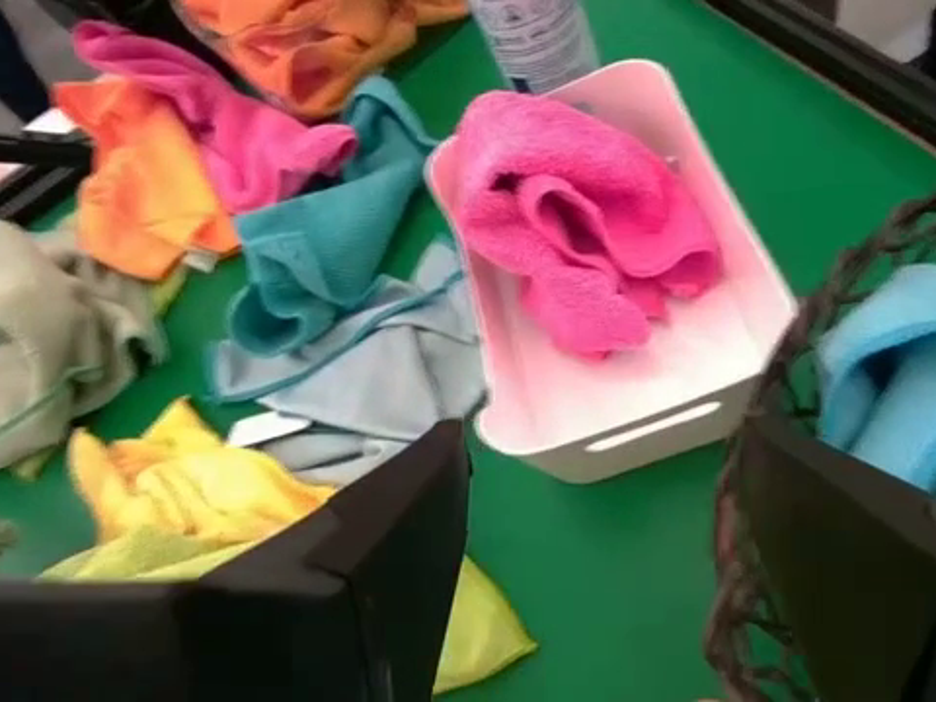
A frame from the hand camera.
In this wrist photo, which way must the orange towel at pixel (155, 215) be shifted sideways to sit at the horizontal centre? -> Right
For the white label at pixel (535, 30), the stationary target, which direction must the orange towel at pixel (155, 215) be moved horizontally in the image? -> Right
Tell me the move, in the camera's own directions (left/right, up/down, forward/back), that brings the white label at pixel (535, 30) to where the pink towel at pixel (578, 213) is. -> Right 0.9in, down 4.2in, back 1.1in
depth check: moving the orange towel at pixel (155, 215) to the pink towel at pixel (578, 213), does it go closer to the camera or farther from it? -> Closer
To reach the white label in this image, which way should the orange towel at pixel (155, 215) go vertically? -> Up
